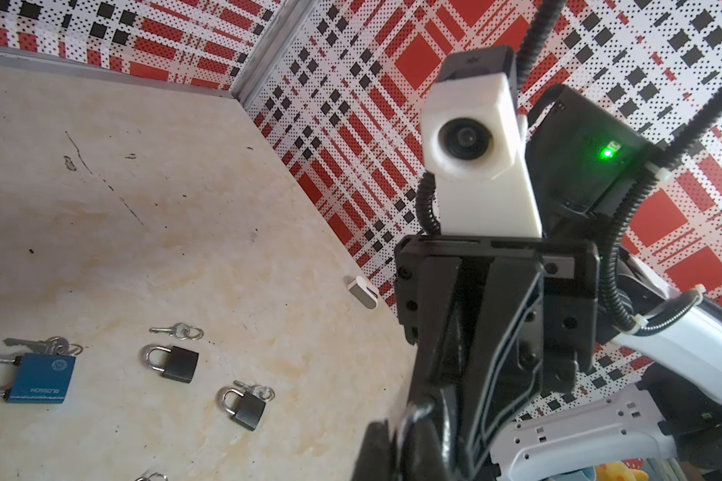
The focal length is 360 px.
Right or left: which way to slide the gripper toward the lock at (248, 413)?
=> left
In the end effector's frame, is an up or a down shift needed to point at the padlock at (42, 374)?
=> down
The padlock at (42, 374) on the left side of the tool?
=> yes
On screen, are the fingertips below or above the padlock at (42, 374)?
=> below
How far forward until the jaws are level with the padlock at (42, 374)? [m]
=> 0.163 metres
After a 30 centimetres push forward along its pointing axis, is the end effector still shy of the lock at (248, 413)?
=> no
